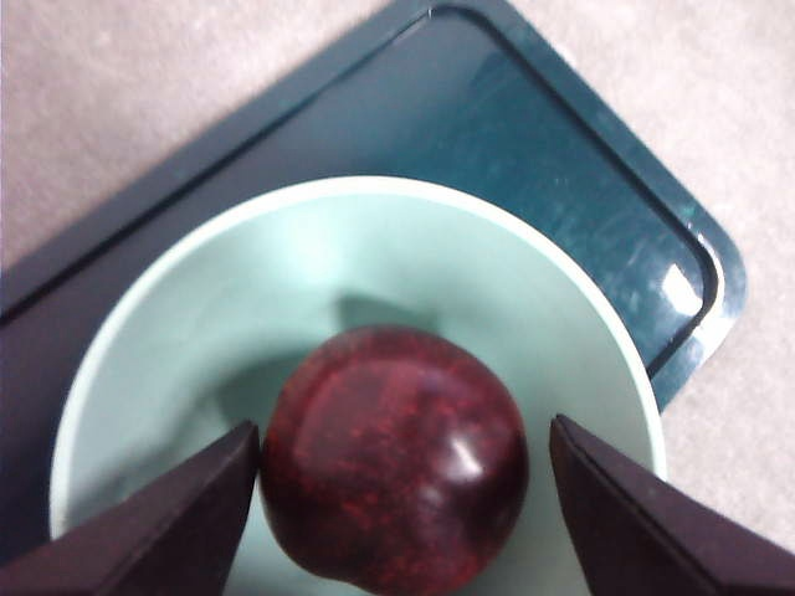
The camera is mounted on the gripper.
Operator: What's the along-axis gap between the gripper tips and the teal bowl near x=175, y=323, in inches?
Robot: 0.4 in
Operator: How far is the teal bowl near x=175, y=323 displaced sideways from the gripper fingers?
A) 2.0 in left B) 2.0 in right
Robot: A
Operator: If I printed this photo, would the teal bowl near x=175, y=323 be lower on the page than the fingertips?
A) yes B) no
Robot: B
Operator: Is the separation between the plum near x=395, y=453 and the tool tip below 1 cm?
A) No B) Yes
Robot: A
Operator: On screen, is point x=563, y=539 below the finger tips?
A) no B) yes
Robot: B
